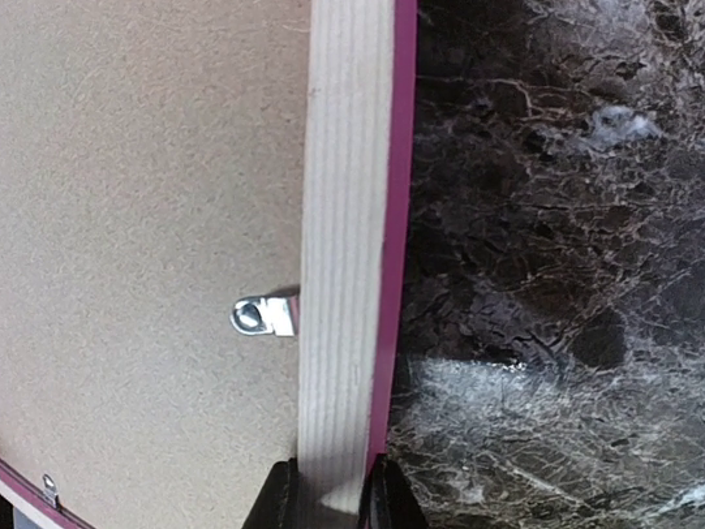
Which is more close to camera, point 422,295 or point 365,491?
point 365,491

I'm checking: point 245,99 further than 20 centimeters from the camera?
no

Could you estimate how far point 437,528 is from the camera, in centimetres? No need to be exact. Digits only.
14

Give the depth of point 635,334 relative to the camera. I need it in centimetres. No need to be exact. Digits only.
10

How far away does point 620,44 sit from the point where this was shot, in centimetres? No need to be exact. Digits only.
8

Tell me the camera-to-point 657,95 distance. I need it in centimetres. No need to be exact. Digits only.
8

